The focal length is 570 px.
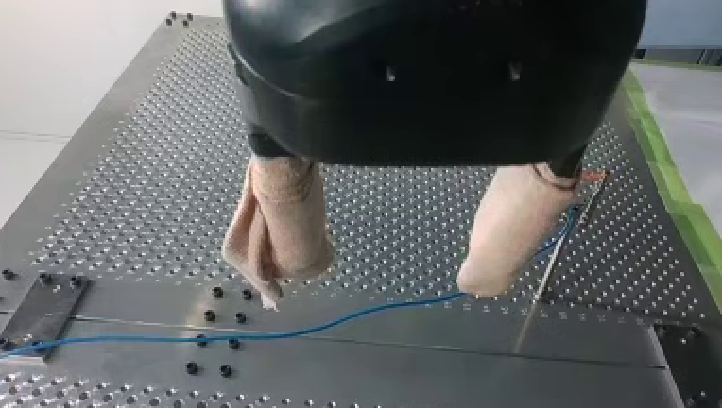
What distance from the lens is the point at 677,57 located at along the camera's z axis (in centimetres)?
109.8

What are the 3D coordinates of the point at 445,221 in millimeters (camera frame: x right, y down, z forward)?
(102, 22, 693)

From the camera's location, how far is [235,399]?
49.6 centimetres

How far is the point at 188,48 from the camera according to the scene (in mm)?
1001

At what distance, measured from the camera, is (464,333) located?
1.855ft

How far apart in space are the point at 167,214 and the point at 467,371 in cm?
38.3

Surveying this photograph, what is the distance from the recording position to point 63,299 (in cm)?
56.4

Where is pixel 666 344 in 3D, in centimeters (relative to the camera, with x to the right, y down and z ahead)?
(30.3, 14.0, 56.5)

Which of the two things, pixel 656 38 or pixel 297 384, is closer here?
pixel 297 384

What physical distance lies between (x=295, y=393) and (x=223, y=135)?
42.2 cm

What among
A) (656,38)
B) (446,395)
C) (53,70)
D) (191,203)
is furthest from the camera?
(53,70)

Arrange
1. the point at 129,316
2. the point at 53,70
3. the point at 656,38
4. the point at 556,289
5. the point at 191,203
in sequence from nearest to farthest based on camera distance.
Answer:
the point at 129,316, the point at 556,289, the point at 191,203, the point at 656,38, the point at 53,70

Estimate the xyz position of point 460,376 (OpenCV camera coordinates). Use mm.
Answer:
(92, 160, 527)

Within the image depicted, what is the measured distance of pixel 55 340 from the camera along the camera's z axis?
52.9 centimetres

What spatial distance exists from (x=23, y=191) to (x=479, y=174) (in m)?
1.44

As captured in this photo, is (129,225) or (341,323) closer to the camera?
(341,323)

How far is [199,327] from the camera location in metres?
0.55

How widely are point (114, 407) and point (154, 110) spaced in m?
0.48

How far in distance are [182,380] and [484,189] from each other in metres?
0.43

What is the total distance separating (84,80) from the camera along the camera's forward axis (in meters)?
1.73

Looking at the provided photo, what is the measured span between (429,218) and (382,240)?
7.4cm

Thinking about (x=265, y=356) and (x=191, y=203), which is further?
(x=191, y=203)

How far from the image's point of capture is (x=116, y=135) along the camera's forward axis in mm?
788
